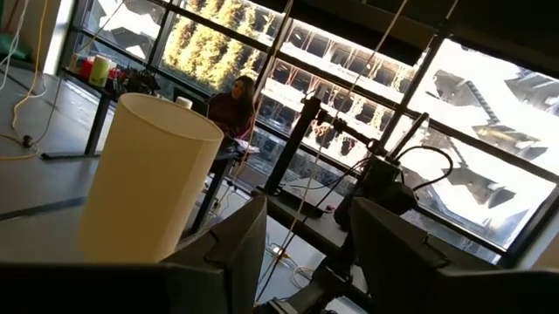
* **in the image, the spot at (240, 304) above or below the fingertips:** Below.
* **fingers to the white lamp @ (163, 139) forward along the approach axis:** 26 cm.
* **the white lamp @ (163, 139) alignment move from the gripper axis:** Left by 17 cm, then down by 5 cm.
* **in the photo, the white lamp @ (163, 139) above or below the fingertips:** Above.
